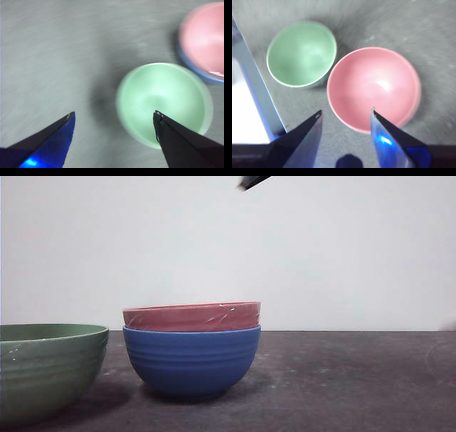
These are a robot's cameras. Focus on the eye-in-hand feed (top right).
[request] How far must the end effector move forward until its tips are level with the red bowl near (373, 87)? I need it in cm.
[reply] 19.5 centimeters
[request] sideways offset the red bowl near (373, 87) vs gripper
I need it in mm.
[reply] right by 58 millimeters
